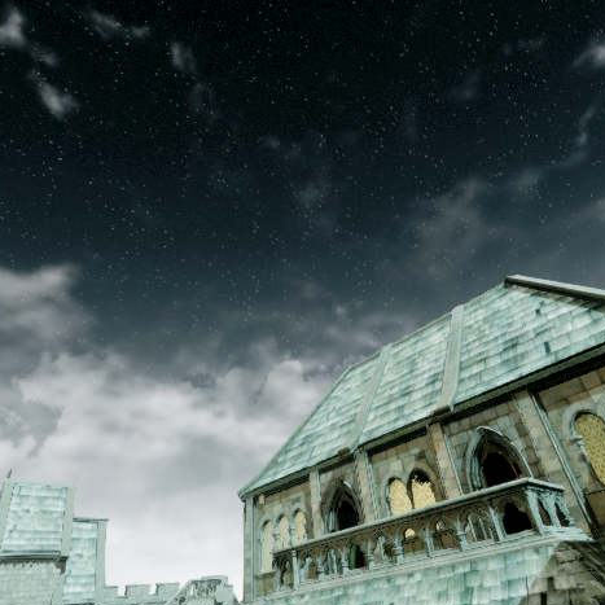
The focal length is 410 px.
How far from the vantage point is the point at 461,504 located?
1078 cm

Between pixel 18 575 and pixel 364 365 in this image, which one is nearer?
pixel 364 365

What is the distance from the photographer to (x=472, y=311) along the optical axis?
18.7m

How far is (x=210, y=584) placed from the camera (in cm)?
4302

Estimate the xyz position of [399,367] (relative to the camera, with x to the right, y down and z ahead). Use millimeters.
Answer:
(4583, 2984, 19573)

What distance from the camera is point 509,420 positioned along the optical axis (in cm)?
1266

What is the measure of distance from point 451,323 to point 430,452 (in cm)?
669

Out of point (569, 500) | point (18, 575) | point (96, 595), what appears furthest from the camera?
point (96, 595)

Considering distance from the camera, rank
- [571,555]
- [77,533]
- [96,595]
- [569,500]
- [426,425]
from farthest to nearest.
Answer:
[77,533] > [96,595] > [426,425] > [569,500] > [571,555]

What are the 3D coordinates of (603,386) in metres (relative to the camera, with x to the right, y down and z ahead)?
(8.19, 2.28, 11.19)

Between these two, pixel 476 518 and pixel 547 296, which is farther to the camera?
pixel 547 296

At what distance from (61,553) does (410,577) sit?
34486mm

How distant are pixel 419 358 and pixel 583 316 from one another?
7.28 metres

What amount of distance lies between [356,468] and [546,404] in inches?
286

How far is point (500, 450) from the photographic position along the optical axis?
12.8m

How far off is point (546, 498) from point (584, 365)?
3.78 metres

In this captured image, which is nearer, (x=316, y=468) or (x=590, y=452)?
(x=316, y=468)

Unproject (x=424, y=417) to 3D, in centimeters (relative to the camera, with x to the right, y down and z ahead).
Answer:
(429, 399, 1479)

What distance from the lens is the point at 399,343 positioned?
21.9m

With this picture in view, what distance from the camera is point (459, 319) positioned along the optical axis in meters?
18.8

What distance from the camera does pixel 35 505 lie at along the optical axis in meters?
37.0

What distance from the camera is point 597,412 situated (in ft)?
36.4

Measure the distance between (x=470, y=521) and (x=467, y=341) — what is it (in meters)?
6.74
